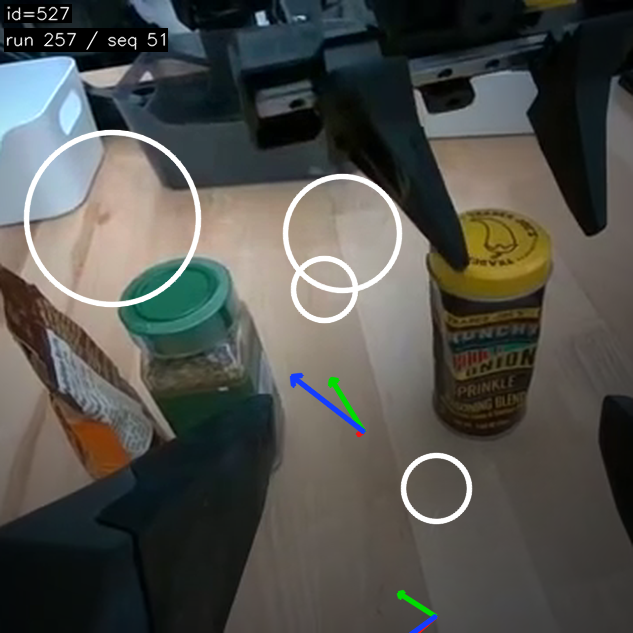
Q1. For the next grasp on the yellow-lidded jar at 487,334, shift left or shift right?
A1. Right.

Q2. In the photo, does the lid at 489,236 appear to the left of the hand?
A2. no

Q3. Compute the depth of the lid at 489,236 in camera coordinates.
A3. Roughly 231 mm from the viewpoint.

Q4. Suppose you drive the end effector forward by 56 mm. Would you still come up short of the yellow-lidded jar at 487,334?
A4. yes

